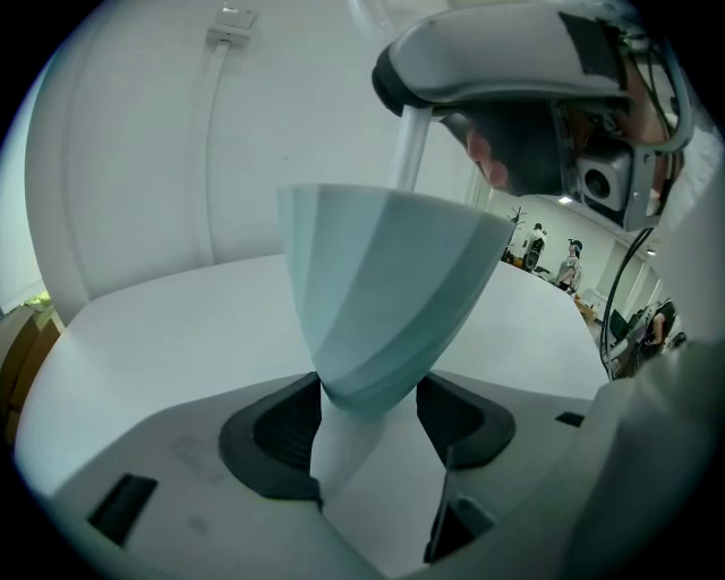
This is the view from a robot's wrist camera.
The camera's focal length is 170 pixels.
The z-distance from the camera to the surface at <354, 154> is 15.1 inches.
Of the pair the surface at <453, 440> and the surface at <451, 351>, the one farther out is the surface at <451, 351>.
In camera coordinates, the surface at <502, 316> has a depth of 8.5 inches.
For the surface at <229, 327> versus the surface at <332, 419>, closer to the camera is the surface at <332, 419>.
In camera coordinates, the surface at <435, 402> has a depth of 2.7 inches.
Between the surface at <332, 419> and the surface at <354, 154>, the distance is 20.9 inches.
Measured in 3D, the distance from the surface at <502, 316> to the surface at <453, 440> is 9.2 inches.
